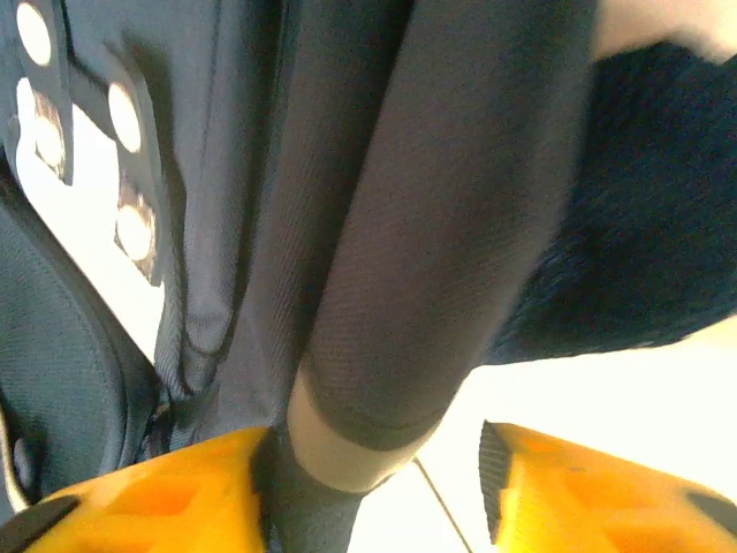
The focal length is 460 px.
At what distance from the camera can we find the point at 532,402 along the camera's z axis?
0.120 metres

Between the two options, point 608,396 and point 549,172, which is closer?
point 549,172

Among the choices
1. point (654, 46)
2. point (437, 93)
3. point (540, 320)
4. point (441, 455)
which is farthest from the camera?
point (441, 455)

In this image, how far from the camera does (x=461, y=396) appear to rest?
13.3 cm

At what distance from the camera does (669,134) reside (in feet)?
0.293

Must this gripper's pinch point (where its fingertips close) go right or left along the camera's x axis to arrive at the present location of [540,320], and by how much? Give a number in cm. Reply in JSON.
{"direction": "right", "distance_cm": 3.9}

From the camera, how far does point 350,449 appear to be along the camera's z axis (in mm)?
76

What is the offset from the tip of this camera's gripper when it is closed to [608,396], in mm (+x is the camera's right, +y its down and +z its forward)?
(56, -7, 15)

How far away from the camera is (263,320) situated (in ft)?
0.304

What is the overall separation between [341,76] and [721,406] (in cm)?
10.1

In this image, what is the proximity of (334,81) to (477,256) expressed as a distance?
0.122 ft

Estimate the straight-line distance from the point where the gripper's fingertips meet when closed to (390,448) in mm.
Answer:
17

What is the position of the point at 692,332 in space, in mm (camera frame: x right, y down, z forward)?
(68, 11, 95)

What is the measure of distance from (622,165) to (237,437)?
9.4 cm

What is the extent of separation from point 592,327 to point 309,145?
0.074m

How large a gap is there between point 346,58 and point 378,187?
0.024 meters

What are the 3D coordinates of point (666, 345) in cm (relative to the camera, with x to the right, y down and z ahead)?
(6.5, 1.4, 9.9)

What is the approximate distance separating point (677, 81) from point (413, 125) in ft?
0.195

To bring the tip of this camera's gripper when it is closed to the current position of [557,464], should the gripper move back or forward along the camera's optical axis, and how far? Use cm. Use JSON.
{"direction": "back", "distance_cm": 2.2}

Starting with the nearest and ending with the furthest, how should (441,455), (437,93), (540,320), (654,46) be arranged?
(437,93)
(654,46)
(540,320)
(441,455)

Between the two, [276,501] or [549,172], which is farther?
[276,501]

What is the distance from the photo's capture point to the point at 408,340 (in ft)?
0.231

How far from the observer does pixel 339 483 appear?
0.081 meters

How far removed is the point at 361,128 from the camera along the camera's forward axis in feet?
0.249

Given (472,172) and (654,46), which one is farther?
(654,46)

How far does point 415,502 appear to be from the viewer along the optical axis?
153mm

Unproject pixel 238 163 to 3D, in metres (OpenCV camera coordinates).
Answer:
(-0.034, -0.031, 0.119)
